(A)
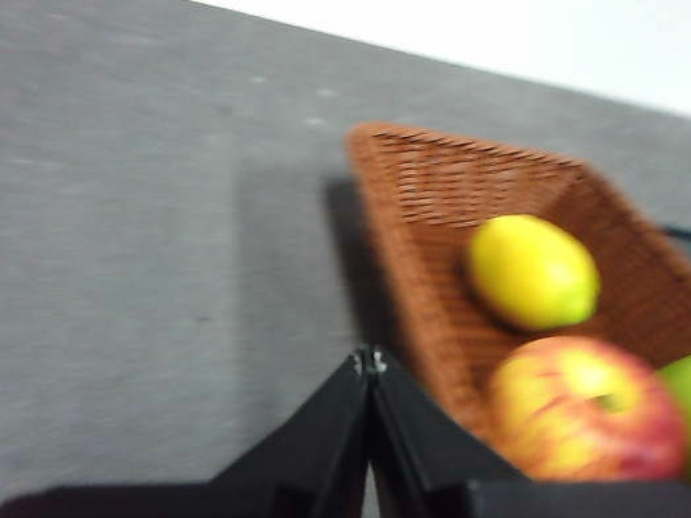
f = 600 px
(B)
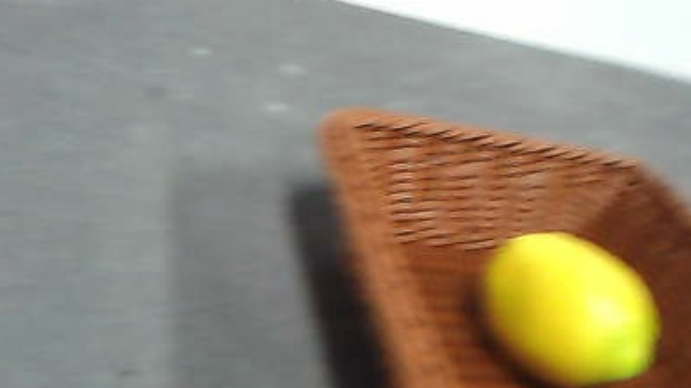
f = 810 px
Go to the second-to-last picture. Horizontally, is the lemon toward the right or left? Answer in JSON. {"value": "right"}
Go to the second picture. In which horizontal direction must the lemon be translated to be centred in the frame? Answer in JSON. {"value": "left"}
